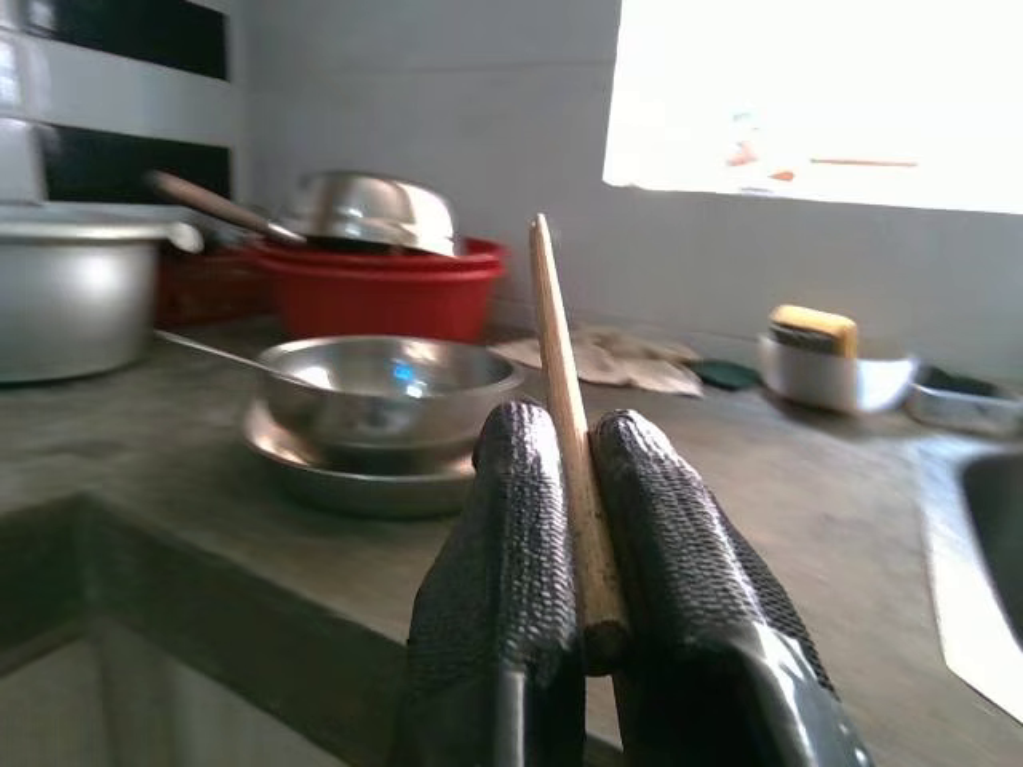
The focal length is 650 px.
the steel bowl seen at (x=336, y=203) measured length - 6.6 inches.
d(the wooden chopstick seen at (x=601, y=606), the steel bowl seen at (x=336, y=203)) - 25.1 inches.
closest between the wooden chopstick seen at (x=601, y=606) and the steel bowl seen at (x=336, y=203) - The wooden chopstick.
